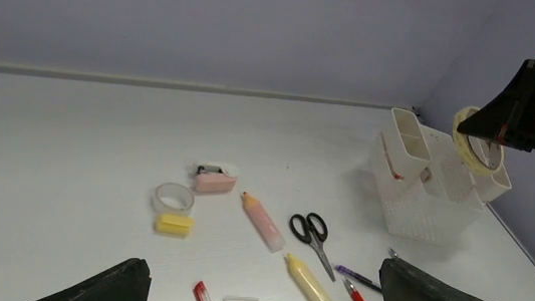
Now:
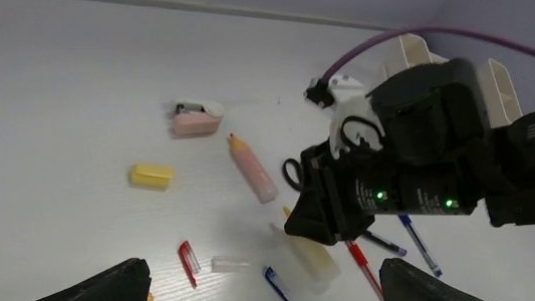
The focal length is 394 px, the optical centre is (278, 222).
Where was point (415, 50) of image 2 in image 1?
[406, 122]
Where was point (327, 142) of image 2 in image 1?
moved
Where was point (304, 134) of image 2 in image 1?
[310, 195]
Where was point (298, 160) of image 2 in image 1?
[304, 215]
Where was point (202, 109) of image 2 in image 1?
[219, 171]
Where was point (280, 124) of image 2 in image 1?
[288, 185]
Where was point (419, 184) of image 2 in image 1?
moved
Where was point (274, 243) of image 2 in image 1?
[280, 287]
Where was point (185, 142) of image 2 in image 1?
[203, 199]
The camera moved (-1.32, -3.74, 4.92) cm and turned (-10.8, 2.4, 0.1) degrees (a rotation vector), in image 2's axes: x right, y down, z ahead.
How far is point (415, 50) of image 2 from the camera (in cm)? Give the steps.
Match in image 1: (406, 122)
Lens distortion: small
Corrected for the turn = (406, 122) rotated by (10.8, -2.4, -0.1) degrees = (396, 40)
Disparity in x = 396 - 415 = -19 px
Pixels from centre = 396 - 278 = 118 px
Depth = (focal length * move right - pixels from centre * move ahead) / disparity = (394 * (-1.32) - 118 * 4.92) / (-19) = (-520.08 - 580.56) / (-19) = -1100.64 / (-19) = 57.9 cm
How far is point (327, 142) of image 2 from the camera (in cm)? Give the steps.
Match in image 1: it moved, so can't triangulate
Estimated depth: about 35.3 cm
